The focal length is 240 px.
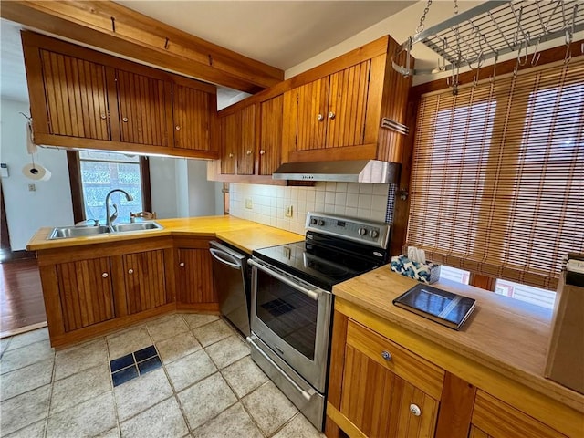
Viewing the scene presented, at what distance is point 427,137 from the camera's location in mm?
1427

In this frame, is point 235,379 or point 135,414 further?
point 235,379

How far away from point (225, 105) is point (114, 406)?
319cm

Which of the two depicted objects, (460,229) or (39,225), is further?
(39,225)

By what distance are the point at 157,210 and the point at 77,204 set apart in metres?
1.21

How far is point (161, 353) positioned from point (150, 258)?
2.74 feet

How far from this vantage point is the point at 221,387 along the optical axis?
5.45ft

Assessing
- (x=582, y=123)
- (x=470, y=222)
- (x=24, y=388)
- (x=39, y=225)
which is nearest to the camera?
(x=582, y=123)

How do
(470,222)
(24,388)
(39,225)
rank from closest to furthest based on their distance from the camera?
(470,222)
(24,388)
(39,225)

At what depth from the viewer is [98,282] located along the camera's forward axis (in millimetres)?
2053

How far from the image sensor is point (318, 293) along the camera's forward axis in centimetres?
127

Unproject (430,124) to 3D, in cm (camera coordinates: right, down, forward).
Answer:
(81, -56, 141)

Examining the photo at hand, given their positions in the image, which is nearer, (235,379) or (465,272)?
(465,272)

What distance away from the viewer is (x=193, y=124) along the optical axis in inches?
100

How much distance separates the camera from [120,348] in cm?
200

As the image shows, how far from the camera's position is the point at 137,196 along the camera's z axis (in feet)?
15.1

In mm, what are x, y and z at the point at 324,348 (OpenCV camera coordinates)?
(175, 699, 1294)

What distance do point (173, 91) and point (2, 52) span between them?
1.38m

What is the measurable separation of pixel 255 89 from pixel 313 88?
105cm

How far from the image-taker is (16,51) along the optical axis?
2066mm

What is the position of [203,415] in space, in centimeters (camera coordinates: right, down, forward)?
(-54, 120, 146)

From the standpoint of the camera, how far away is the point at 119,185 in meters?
4.42

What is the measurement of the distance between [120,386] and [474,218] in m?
2.47
